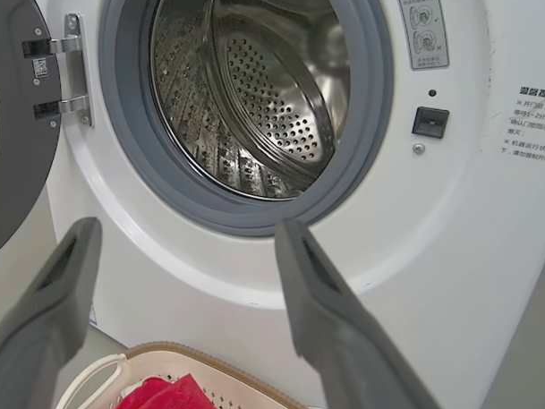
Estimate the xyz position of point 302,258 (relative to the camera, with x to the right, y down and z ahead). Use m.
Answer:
(0.006, 0.011, 0.096)

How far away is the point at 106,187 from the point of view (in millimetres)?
587

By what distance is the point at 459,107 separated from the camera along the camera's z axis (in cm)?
36.1

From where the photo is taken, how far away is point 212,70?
0.86m

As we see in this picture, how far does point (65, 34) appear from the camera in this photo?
1.668 feet

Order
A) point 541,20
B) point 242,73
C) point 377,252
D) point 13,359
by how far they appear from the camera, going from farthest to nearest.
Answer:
point 242,73, point 377,252, point 541,20, point 13,359

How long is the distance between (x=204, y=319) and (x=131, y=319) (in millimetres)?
157

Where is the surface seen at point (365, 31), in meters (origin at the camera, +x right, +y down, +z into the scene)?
(0.071, -0.136, 0.366)

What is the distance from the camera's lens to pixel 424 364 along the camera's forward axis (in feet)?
1.45

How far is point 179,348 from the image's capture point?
564 mm

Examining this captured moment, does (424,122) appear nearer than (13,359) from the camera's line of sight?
No

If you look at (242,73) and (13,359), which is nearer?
(13,359)

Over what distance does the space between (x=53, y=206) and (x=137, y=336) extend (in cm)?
24.6

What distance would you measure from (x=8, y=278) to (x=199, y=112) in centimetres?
55.2

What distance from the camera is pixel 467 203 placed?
368 millimetres

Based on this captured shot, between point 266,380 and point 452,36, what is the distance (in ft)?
1.38

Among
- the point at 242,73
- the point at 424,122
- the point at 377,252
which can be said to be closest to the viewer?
the point at 424,122

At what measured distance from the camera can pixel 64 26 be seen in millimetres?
505

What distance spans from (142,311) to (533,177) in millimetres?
504

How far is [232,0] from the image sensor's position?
31.14 inches

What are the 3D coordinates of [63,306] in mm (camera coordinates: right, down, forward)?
(-38, 19, 74)

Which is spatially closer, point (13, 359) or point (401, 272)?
point (13, 359)

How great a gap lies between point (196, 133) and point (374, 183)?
1.503 ft
